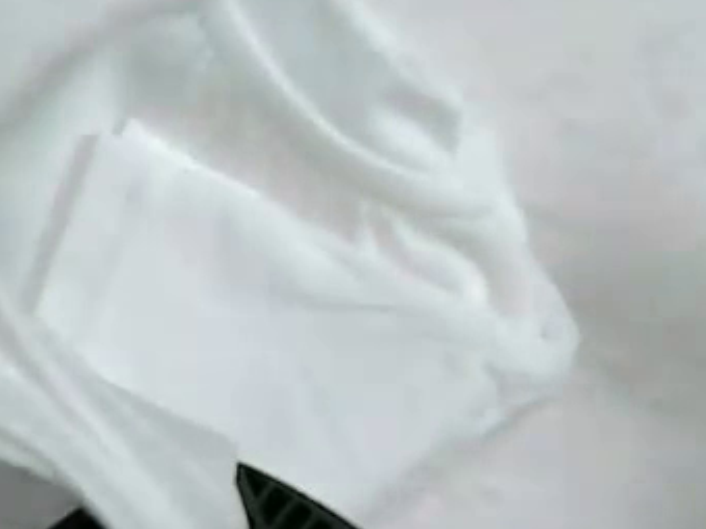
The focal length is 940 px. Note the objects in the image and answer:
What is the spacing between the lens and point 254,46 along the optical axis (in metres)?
0.207

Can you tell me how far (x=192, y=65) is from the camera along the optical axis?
208mm

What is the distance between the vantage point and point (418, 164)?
0.214 metres

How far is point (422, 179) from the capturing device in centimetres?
21.3

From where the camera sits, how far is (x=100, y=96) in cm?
20.7

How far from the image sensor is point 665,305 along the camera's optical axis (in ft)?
0.718

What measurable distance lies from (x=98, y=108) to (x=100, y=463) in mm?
104

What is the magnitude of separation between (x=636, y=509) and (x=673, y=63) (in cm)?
10.1

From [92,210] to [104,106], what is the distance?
0.023 m

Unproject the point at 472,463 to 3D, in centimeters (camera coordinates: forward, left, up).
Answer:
(22.1, -2.8, -4.7)

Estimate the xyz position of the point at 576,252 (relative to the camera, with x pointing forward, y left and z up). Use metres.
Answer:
(0.216, -0.049, 0.002)

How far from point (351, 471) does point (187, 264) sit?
0.062 metres

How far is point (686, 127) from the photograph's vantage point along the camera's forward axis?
0.215 metres

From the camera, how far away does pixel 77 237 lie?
20.9 centimetres
